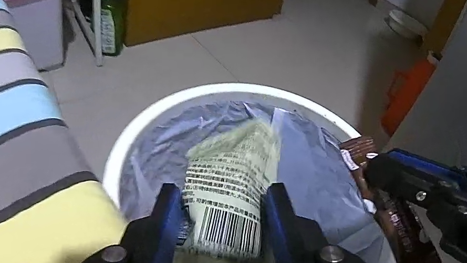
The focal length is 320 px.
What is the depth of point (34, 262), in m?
0.123
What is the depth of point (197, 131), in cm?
32.7
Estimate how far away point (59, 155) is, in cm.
17.3
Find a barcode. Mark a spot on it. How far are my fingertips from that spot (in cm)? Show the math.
Where the fingertips would meet: at (225, 192), depth ≈ 13.1 cm
Barcode: at (228, 235), depth ≈ 10.8 cm
Forward = object depth - fingertip depth = 10.8 - 13.1 = -2.3 cm
Right of the fingertips ≈ 0.1 cm
Down from the fingertips ≈ 1.0 cm
Total distance = √(forward² + right² + down²) = √((-2.3)² + 0.1² + 1.0²) = 2.5 cm
